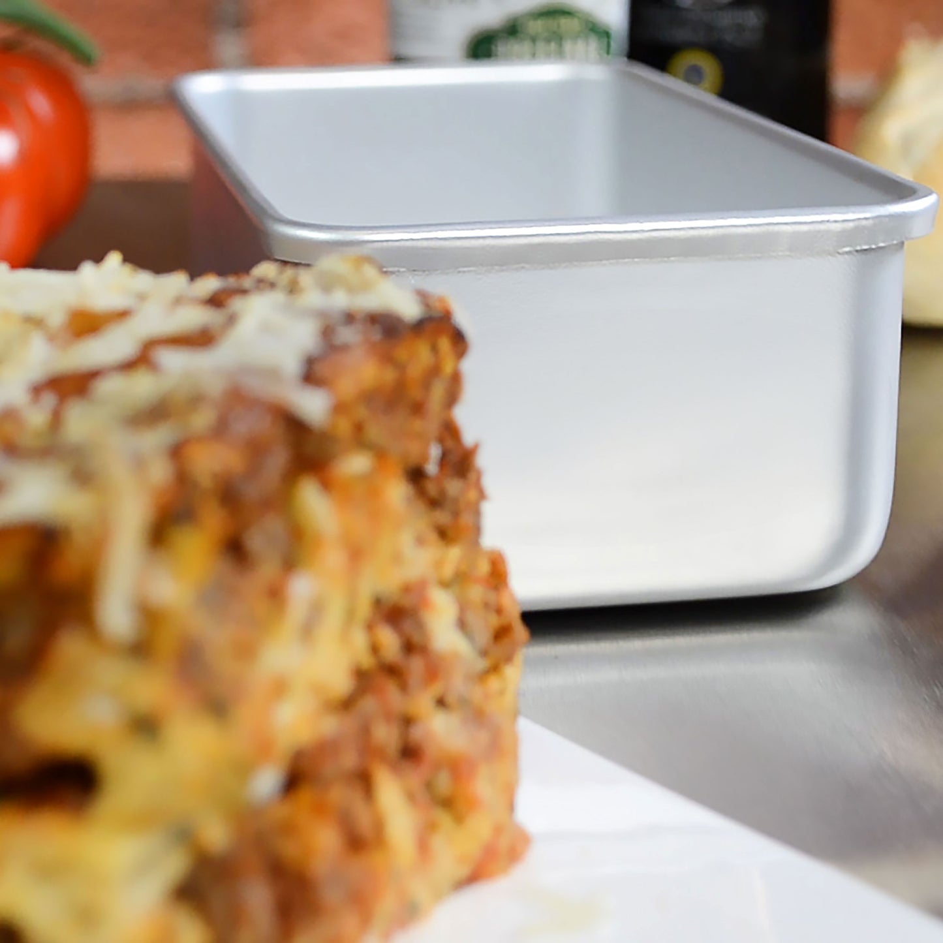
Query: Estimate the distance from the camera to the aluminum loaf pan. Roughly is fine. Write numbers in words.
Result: Forty-two centimetres.
